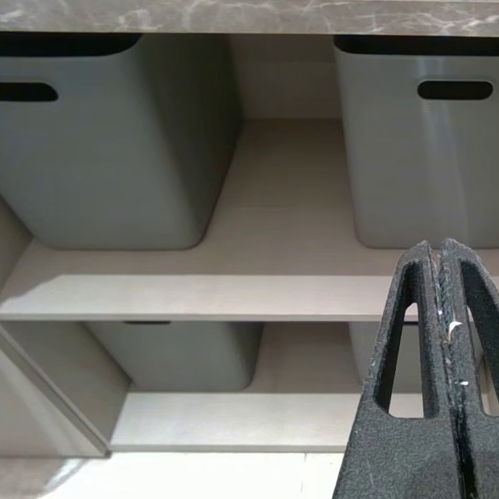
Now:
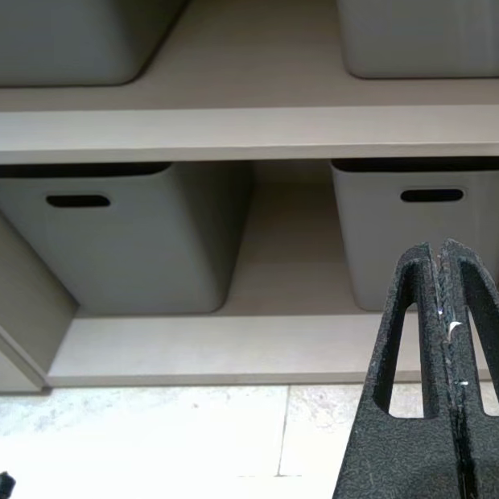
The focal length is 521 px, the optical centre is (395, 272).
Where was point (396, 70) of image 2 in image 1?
[396, 243]
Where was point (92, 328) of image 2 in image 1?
[143, 402]
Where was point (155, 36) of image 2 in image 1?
[213, 204]
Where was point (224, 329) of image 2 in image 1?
[252, 404]
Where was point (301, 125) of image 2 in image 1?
[325, 293]
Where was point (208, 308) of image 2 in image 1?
[238, 386]
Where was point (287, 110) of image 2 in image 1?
[315, 277]
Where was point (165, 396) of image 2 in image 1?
[204, 460]
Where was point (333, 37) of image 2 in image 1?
[348, 200]
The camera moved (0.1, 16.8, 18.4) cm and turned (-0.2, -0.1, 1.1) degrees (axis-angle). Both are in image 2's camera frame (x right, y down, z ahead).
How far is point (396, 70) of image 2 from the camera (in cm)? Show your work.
In image 1: (396, 243)
Lens distortion: small
Corrected for the turn = (396, 243) rotated by (0.2, 0.1, -1.1) degrees = (396, 241)
Disparity in y = 241 − 70 = 171 px
Pixels from centre = 241 − 272 = -31 px
Depth = (focal length × move down − pixels from centre × move ahead) ÷ disparity = (521 × 16.8 − (-31) × 18.4) ÷ 171 = (8752.8 − (-570.4)) ÷ 171 = 9323.2 ÷ 171 = 54.5 cm
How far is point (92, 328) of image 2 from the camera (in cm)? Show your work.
In image 1: (143, 402)
Lens distortion: small
Corrected for the turn = (143, 402) rotated by (0.2, 0.1, -1.1) degrees = (147, 405)
Disparity in y = 405 − 328 = 77 px
Pixels from centre = 405 − 272 = 133 px
Depth = (focal length × move down − pixels from centre × move ahead) ÷ disparity = (521 × 16.8 − 133 × 18.4) ÷ 77 = (8752.8 − 2447.2) ÷ 77 = 6305.6 ÷ 77 = 81.9 cm
